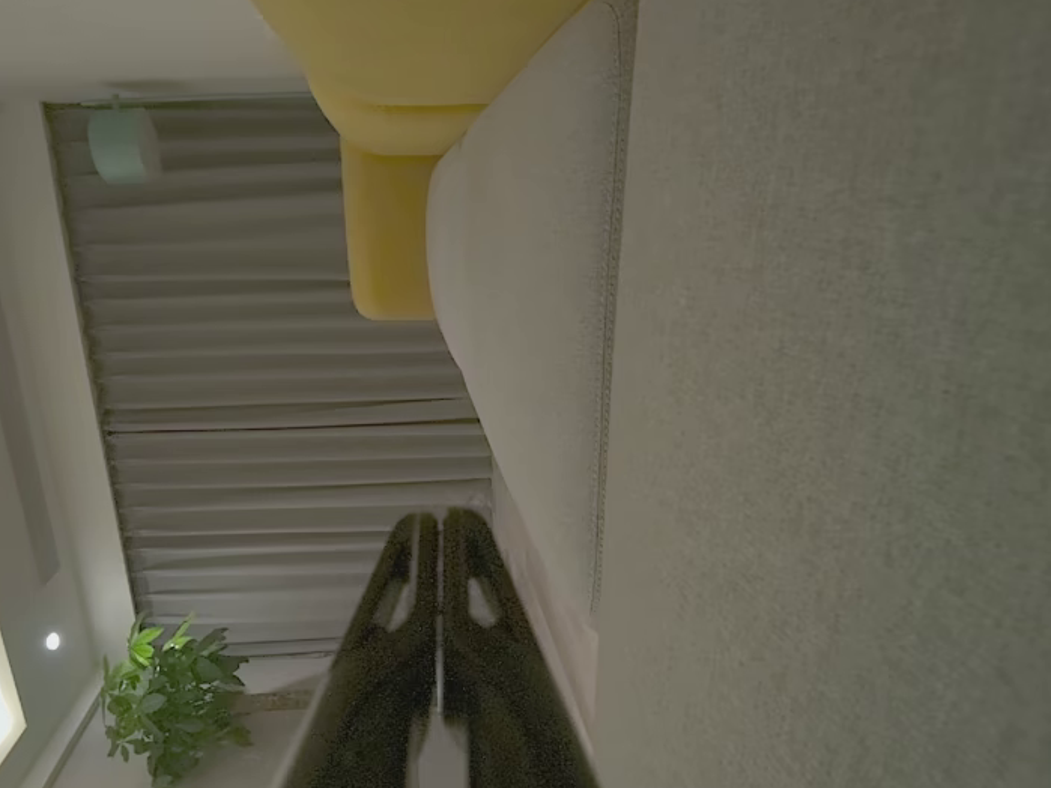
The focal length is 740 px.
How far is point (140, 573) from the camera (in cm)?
421.1
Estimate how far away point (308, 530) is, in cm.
414.7
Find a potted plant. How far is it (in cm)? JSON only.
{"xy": [173, 684], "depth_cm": 339.9}
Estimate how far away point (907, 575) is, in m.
0.16
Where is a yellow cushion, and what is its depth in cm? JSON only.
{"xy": [388, 181], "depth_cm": 269.0}
